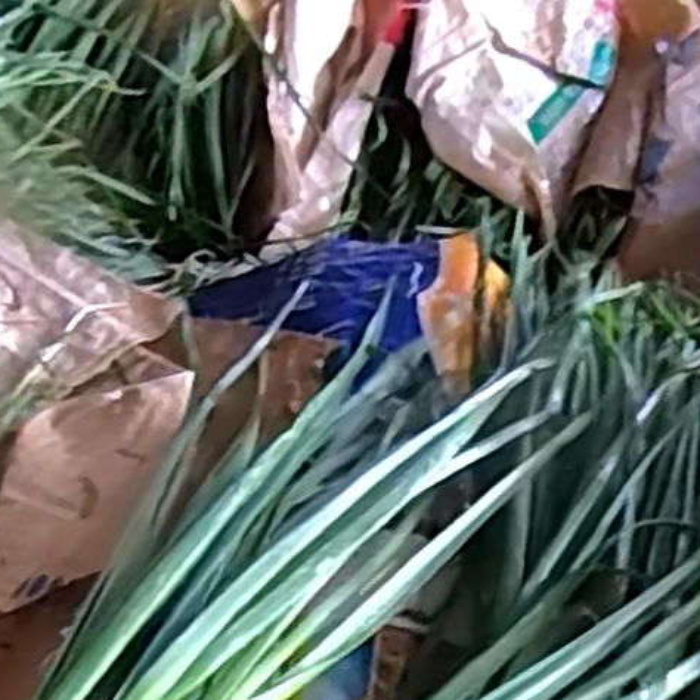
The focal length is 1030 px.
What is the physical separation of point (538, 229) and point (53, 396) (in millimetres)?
525

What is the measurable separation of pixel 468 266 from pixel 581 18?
0.528 m

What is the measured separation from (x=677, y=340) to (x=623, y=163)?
15.63 inches

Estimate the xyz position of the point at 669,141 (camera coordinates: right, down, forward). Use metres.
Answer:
(0.327, -0.213, 1.049)

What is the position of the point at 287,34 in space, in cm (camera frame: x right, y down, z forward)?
(-6.3, -32.8, 112.7)

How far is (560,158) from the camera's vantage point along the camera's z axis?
1.101m

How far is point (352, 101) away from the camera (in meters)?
1.113

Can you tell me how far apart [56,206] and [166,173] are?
0.118 meters

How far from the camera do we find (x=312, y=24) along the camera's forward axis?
116.7 centimetres

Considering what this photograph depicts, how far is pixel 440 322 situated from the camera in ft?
2.437

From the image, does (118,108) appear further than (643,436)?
Yes

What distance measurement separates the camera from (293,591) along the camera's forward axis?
0.479 meters

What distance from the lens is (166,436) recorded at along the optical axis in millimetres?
691

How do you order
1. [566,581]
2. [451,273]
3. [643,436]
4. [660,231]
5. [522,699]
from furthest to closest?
[660,231], [451,273], [643,436], [566,581], [522,699]

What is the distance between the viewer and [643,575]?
1.752 feet

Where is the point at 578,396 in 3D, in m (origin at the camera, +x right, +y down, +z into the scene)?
(0.149, 0.030, 0.662)

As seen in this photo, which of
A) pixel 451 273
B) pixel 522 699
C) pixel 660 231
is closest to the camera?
pixel 522 699

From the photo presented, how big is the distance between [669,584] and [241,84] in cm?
76.9

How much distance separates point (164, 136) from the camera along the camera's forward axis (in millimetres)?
1114

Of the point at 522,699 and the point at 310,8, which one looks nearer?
the point at 522,699

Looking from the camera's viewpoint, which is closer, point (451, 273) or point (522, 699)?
point (522, 699)

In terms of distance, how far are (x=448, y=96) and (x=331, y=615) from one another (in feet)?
2.280

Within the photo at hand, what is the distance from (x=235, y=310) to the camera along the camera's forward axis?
0.843 m
